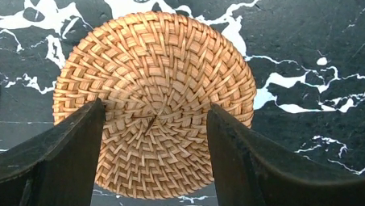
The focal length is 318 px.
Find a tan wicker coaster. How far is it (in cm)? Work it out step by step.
Location: (155, 78)
Edges: (98, 184), (202, 23)
Size in the image = √((202 - 98)² + (184 - 23)²) = 192 px
True size ≈ 9.6 cm
Distance from the camera = focal length · true size / size in the image = 318 · 9.6 / 192 = 15.9 cm
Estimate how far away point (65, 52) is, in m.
0.149
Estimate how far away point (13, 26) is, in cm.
14.5
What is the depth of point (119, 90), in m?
0.147
